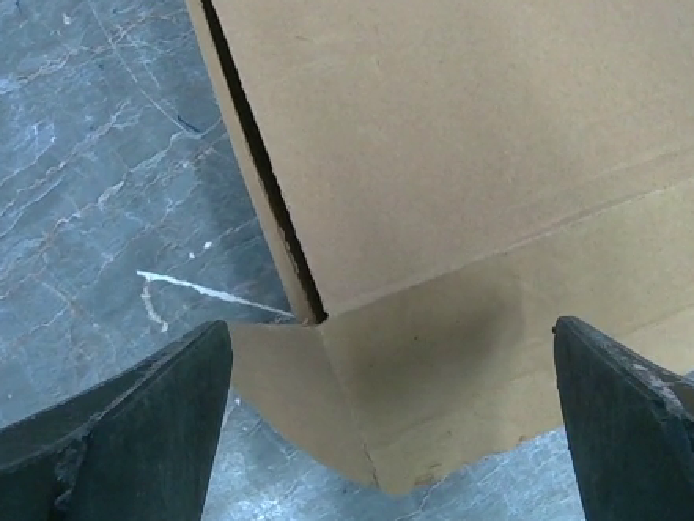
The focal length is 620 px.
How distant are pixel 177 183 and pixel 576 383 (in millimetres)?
173

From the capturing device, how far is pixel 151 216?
0.242 meters

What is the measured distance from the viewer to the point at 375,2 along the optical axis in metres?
0.176

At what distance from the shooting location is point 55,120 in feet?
0.816

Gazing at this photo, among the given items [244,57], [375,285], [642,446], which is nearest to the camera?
[642,446]

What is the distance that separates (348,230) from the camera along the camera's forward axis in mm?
156

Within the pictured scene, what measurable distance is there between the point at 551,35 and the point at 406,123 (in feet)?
0.169

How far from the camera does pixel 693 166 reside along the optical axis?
0.159m

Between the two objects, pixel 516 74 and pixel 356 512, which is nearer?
pixel 516 74

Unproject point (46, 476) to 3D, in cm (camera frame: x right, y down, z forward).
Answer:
(-3.5, 2.5, 7.5)

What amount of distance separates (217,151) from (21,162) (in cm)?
7.5

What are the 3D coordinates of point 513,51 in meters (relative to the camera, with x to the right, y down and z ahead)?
(0.048, -0.060, 0.171)

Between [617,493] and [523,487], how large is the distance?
13.0 cm

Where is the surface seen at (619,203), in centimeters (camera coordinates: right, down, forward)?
(7.2, -1.5, 15.7)

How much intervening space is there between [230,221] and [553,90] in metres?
0.130

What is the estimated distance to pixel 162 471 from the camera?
0.109 meters

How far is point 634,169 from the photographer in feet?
0.525

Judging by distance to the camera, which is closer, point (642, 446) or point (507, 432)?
point (642, 446)

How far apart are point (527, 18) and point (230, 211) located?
0.130 meters

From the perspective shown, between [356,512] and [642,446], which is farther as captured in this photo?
[356,512]

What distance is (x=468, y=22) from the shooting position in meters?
0.174

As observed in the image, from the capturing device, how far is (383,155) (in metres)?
0.163

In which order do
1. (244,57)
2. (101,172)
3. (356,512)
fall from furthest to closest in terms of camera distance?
1. (101,172)
2. (356,512)
3. (244,57)
